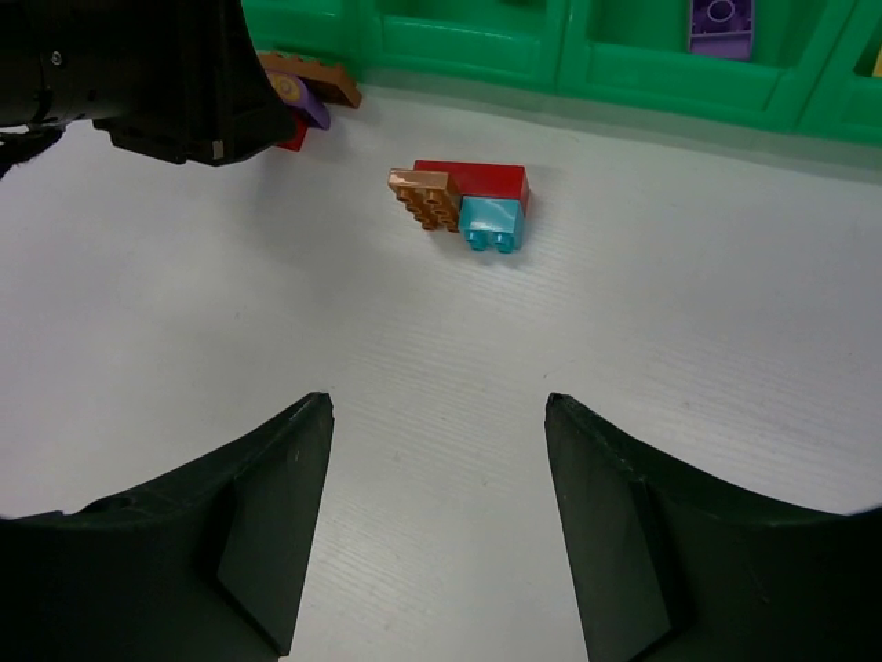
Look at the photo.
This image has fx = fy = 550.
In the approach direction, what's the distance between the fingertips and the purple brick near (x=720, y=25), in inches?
9.0

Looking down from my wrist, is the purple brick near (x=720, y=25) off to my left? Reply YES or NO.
NO

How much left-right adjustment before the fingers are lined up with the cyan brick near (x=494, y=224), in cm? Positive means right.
3.0

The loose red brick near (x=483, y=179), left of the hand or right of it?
right

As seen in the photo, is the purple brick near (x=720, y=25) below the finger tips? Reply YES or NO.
NO

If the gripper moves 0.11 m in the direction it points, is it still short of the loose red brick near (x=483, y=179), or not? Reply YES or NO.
YES

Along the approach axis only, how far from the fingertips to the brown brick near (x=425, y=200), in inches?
6.0

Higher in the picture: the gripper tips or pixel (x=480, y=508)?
the gripper tips

